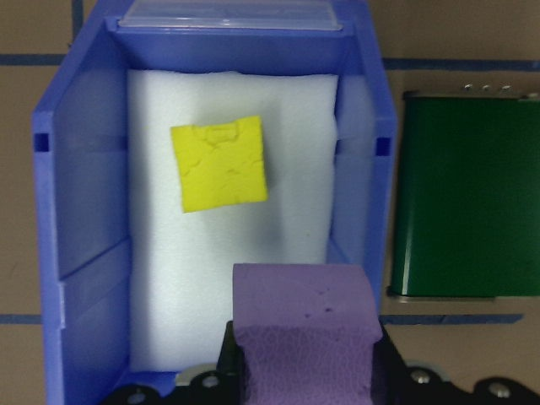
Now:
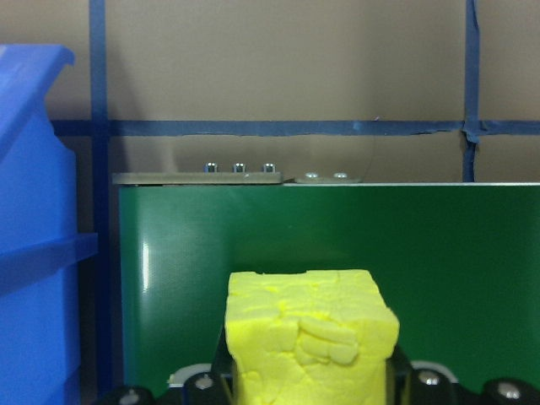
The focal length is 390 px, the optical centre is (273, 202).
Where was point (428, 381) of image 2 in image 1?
on the gripper
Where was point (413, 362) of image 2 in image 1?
on the gripper
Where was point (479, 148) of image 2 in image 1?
out of view
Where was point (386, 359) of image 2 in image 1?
moved
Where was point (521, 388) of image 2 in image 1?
on the gripper
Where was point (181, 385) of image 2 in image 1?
on the gripper
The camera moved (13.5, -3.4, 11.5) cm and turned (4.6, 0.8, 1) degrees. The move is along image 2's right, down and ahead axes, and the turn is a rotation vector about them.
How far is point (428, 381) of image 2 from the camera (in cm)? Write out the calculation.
In image 1: it moves with the camera, so can't triangulate
Depth by eye ≈ 11.1 cm
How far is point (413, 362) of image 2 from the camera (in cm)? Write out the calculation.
In image 1: it moves with the camera, so can't triangulate
Depth by eye ≈ 12.7 cm
